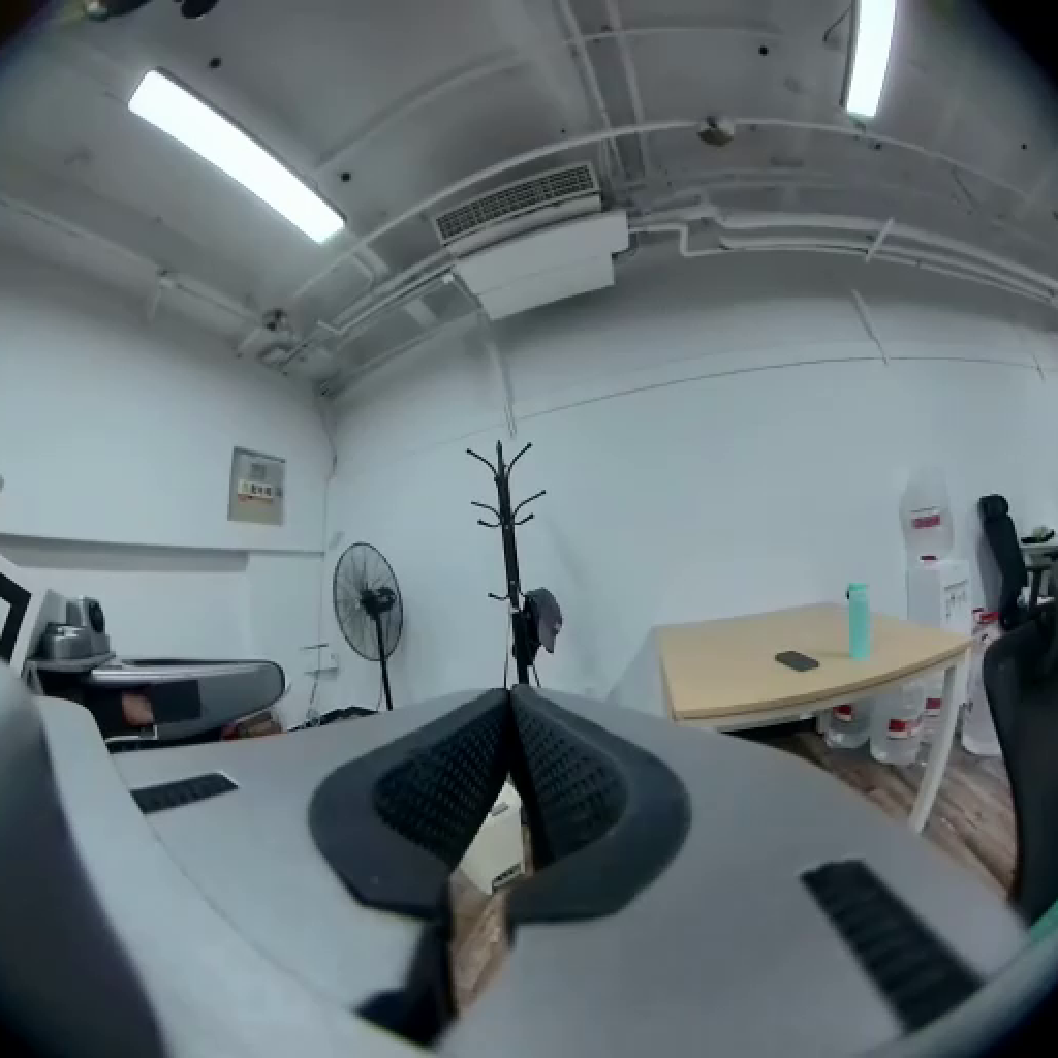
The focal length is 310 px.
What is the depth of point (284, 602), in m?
2.499
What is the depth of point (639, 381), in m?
1.964
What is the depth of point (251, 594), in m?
2.237
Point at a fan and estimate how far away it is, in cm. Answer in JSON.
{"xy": [366, 594], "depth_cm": 219.3}
